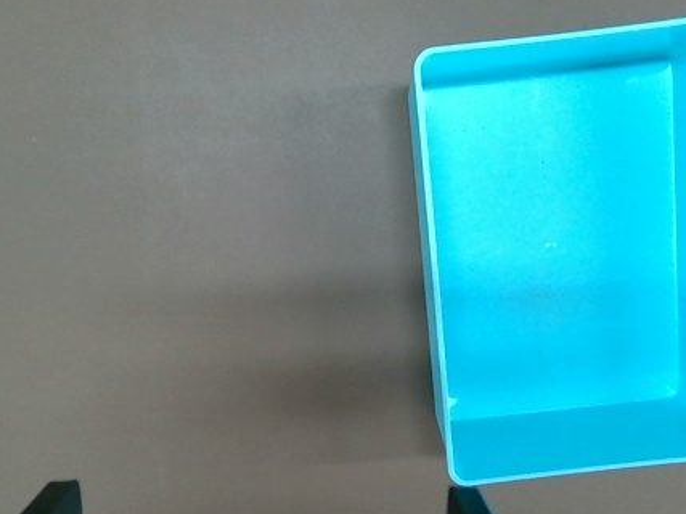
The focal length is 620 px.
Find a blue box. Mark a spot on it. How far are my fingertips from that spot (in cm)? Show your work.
Where the fingertips would meet: pixel (270, 501), depth ~ 16.4 cm
Blue box: pixel (593, 164), depth ~ 52.7 cm
Ahead = object depth - fingertip depth = 52.7 - 16.4 = 36.3 cm
Right of the fingertips ~ 25.1 cm
Down from the fingertips ~ -15.4 cm
Straight-line distance = sqrt(ahead**2 + right**2 + down**2) = sqrt(36.3**2 + 25.1**2 + (-15.4)**2) = 46.7 cm
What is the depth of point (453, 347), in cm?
55.2
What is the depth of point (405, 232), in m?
0.537
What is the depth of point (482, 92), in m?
0.519
